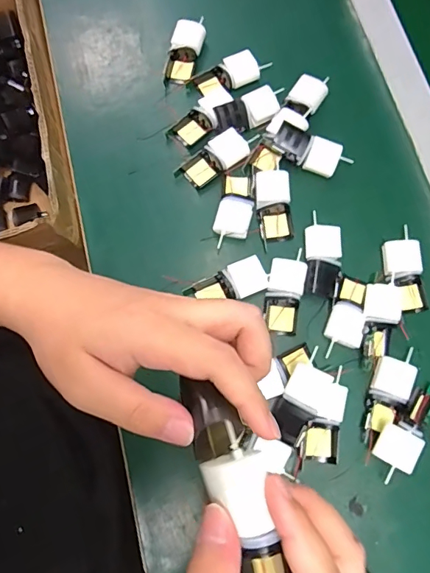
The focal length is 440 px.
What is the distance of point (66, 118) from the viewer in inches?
21.59

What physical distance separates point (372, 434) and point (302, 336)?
0.375ft

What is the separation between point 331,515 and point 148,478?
0.854 ft

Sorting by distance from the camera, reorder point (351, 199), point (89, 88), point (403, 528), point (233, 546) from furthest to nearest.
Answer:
point (89, 88) → point (351, 199) → point (403, 528) → point (233, 546)

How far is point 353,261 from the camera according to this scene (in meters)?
0.478

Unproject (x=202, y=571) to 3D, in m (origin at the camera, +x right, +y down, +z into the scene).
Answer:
(-0.006, 0.127, 0.198)

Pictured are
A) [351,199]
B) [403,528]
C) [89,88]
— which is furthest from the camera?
[89,88]

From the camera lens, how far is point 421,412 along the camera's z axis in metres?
0.437

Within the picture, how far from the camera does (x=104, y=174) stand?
0.510 meters

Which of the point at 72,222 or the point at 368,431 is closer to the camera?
the point at 368,431

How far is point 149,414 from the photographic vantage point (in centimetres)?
22.0

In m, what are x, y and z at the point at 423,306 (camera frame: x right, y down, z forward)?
(0.220, 0.021, 0.471)

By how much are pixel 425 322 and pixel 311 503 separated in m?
0.311

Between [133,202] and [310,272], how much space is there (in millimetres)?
211

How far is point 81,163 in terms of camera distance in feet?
1.733

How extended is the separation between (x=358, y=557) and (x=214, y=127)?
0.443 metres

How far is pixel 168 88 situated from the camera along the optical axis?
547mm

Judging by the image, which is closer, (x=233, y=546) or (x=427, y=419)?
(x=233, y=546)

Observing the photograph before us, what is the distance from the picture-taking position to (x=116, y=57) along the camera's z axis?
553mm

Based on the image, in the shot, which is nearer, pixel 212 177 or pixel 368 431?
pixel 368 431

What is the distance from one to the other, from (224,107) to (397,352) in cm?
33.0

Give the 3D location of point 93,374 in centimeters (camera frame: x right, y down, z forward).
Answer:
(-6.2, 4.5, 22.6)

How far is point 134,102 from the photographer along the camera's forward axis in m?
0.530
